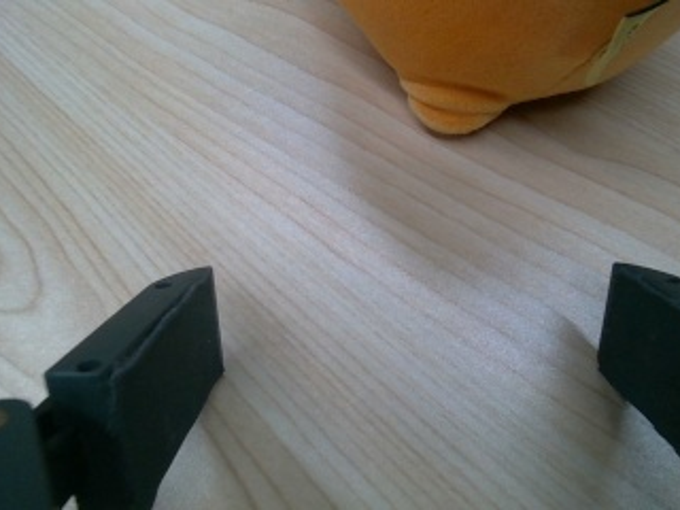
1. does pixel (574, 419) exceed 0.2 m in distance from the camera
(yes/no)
No
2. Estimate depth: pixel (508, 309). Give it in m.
Around 0.105 m.
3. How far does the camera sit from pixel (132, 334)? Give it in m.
About 0.064 m from the camera.
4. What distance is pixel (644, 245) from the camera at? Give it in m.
Roughly 0.111 m from the viewpoint.
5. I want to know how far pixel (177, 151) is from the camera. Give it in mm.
The camera is 133 mm from pixel (177, 151).
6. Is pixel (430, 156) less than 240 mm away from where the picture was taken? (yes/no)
Yes
